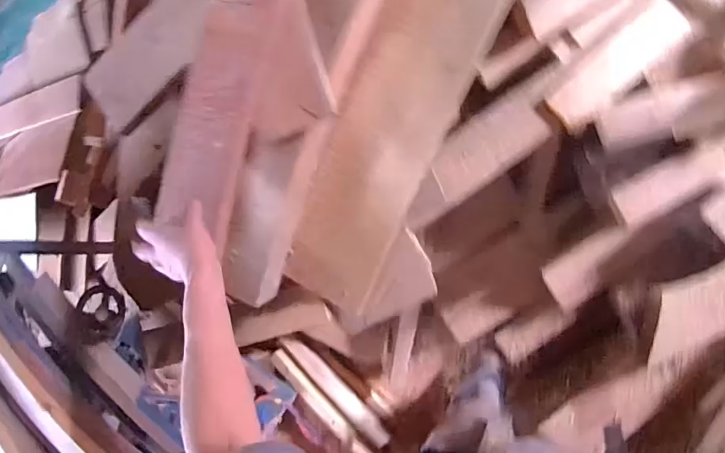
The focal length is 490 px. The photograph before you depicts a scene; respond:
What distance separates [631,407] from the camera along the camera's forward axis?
0.989 m

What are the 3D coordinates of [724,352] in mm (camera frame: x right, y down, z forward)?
(999, 369, 1064)

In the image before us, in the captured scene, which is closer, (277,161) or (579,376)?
(277,161)

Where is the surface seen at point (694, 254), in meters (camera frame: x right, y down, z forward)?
(0.838, 0.073, 1.036)

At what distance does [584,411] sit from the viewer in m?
0.990

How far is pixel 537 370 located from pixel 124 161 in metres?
1.214

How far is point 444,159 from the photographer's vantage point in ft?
2.956

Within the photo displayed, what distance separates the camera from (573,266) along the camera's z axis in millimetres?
1109

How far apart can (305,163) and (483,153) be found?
0.332 meters

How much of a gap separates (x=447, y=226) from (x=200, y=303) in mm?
809

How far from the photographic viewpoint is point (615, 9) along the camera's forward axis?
2.725 feet

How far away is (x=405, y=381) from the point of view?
53.56 inches

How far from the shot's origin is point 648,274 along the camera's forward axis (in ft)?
3.675

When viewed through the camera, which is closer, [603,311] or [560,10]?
[560,10]

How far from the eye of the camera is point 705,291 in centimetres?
86.6

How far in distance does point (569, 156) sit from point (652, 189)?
227 mm

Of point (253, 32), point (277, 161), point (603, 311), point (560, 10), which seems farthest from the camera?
point (603, 311)

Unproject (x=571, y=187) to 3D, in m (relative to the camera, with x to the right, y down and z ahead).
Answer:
(0.507, -0.097, 1.115)

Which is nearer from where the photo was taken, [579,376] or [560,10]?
[560,10]

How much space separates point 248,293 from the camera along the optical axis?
0.848 m

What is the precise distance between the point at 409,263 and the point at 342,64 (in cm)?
36.3

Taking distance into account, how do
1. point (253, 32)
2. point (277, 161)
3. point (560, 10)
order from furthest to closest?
point (560, 10) → point (277, 161) → point (253, 32)

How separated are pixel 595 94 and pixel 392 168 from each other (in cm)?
41.6
